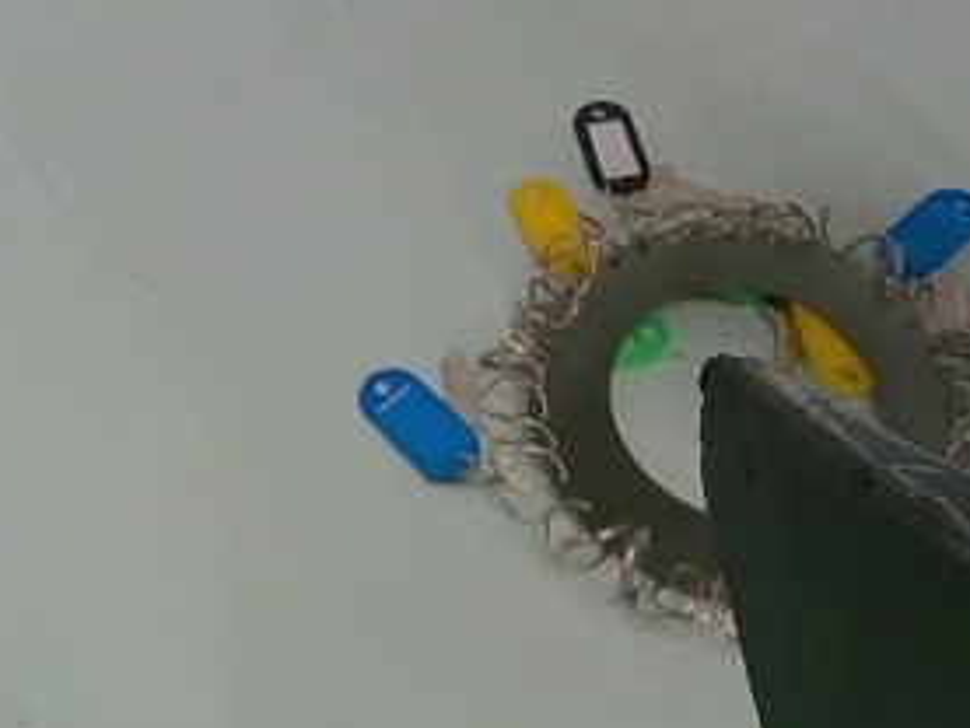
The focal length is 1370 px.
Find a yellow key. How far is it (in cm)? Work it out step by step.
Pixel: (831, 355)
Edges: (792, 311), (862, 394)
Size in the image = sqrt((862 - 792)^2 + (394 - 311)^2) = 109 px
Actual size ≈ 3.6 cm
Depth = focal length * actual size / size in the image = 1370 * 3.6 / 109 = 45.2 cm
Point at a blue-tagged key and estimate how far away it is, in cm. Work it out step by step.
Pixel: (425, 428)
Edges: (371, 374), (472, 475)
Size in the image = sqrt((472 - 371)^2 + (475 - 374)^2) = 143 px
Actual size ≈ 4.9 cm
Depth = focal length * actual size / size in the image = 1370 * 4.9 / 143 = 46.9 cm
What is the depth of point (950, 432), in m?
0.437
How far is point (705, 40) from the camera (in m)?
0.561
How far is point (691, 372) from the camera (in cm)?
46.1
